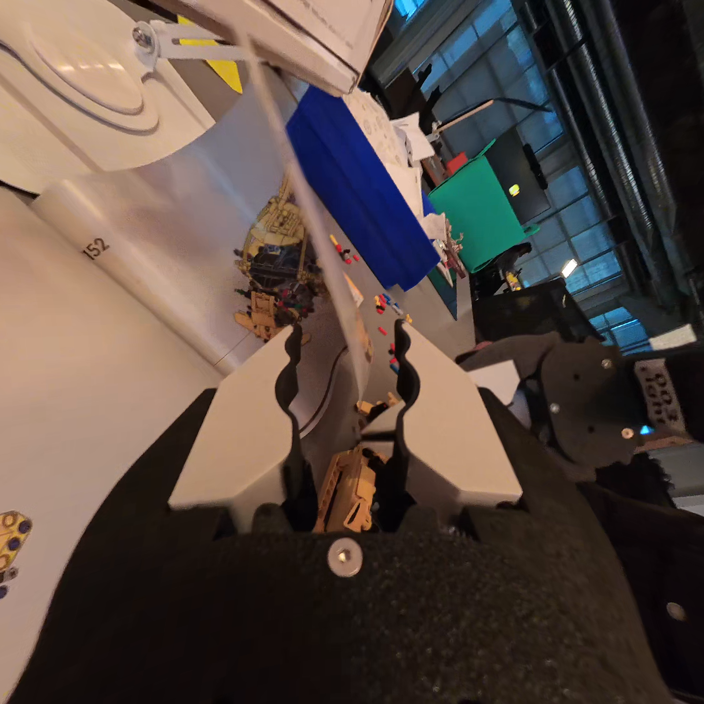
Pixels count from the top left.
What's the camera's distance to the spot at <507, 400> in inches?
7.0 inches
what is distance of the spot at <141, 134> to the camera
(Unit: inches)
9.0 inches
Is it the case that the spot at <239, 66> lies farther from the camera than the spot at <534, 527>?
yep
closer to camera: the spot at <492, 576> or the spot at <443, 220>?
the spot at <492, 576>
